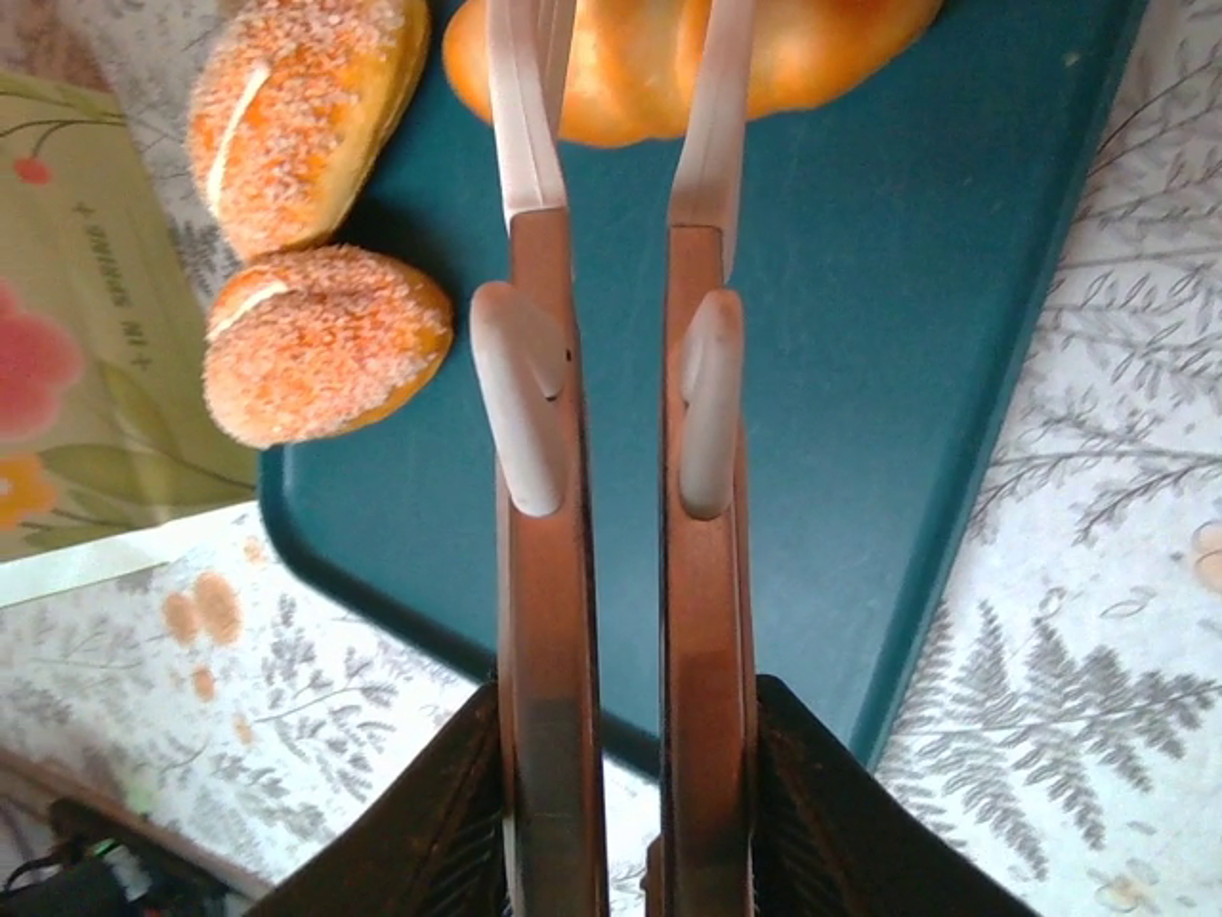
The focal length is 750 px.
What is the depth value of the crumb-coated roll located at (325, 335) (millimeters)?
About 229 millimeters
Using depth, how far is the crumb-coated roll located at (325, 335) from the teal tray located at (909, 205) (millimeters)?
About 170 millimeters
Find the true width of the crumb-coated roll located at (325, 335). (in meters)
About 0.06 meters
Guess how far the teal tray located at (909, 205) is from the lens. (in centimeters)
About 18 centimeters
